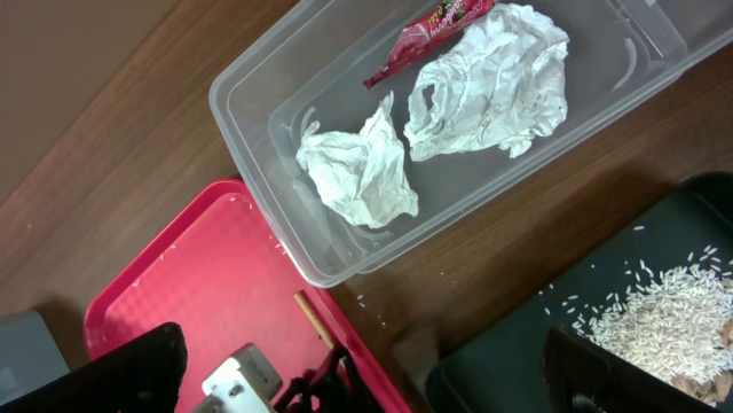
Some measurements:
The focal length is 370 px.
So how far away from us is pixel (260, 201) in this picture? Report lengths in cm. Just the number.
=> 27.1
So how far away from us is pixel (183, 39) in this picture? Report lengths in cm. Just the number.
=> 42.5
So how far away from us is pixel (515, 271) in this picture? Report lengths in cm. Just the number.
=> 31.3
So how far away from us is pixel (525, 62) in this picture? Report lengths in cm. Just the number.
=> 29.3
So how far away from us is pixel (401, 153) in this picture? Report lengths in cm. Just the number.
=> 32.7
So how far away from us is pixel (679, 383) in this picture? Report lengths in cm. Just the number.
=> 27.1
